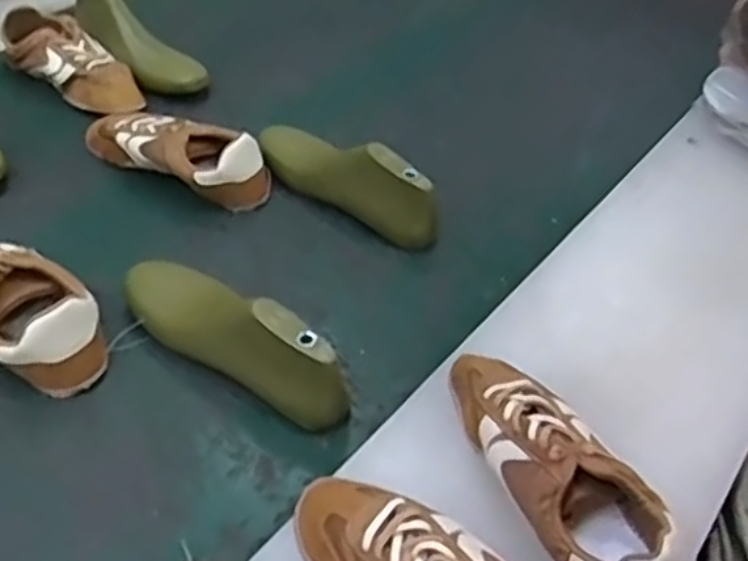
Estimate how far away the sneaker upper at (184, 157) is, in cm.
92.3
